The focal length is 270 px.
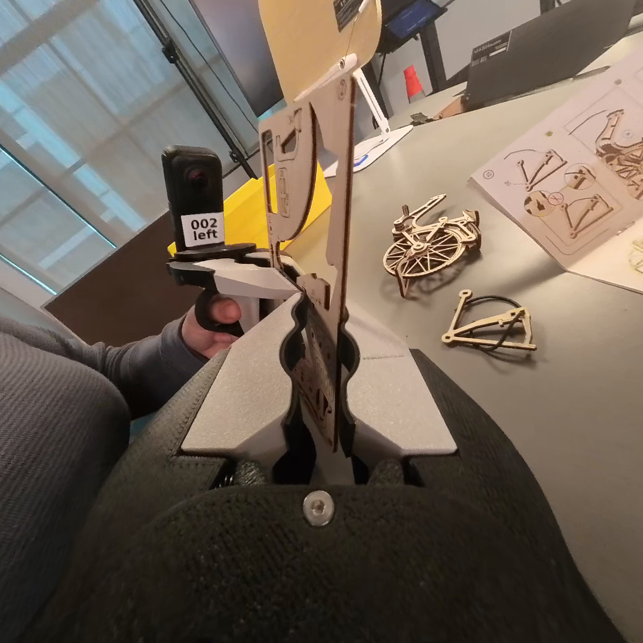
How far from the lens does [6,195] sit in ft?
7.20

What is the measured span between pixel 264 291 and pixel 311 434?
0.335ft

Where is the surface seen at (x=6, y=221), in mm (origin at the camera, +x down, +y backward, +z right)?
(-839, -2256, -2637)

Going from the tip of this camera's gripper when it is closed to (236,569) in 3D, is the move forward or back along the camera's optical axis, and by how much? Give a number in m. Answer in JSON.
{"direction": "back", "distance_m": 0.110}

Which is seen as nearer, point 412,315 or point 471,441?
point 471,441

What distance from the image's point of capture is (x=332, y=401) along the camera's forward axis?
130 millimetres

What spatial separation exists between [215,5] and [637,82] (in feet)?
5.24

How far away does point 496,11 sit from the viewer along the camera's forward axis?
8.830 feet

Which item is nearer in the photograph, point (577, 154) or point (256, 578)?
point (256, 578)

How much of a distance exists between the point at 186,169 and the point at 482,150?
346 mm

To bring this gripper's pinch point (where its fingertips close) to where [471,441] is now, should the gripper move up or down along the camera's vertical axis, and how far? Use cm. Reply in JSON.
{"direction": "down", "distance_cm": 4.3}

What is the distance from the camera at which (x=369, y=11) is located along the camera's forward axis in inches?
16.67

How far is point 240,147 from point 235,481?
3.12m

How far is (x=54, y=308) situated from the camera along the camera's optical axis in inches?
96.82

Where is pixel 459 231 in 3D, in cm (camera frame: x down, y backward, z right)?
(-7.8, -23.4, 12.0)

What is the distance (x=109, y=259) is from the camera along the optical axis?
2458 mm

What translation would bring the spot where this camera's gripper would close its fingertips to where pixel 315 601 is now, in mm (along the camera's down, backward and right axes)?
(55, 113, -1)

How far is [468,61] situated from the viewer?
9.077ft

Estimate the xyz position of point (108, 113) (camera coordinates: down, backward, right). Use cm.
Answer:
(-169.0, -219.0, -173.3)

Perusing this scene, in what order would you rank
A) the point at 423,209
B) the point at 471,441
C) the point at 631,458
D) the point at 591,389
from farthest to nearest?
the point at 423,209
the point at 591,389
the point at 631,458
the point at 471,441

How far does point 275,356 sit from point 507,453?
0.225 ft

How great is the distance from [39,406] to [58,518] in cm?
7.8

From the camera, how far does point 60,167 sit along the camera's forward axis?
223.0 cm

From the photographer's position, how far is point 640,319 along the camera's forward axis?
131 millimetres

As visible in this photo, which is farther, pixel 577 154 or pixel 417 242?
pixel 417 242

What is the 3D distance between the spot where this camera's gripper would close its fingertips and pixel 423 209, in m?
0.20

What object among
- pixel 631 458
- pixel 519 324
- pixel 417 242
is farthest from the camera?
pixel 417 242
